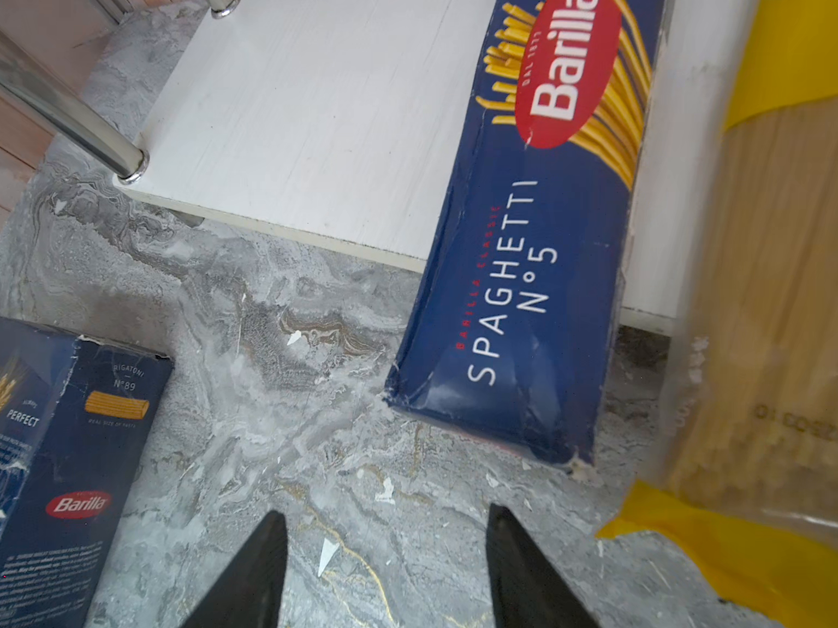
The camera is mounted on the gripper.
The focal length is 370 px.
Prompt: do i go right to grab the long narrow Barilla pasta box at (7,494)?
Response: No

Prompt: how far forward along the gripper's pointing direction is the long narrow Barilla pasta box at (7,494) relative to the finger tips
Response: Around 87 mm

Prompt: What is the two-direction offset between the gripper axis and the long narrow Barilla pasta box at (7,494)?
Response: 213 mm left / 92 mm down

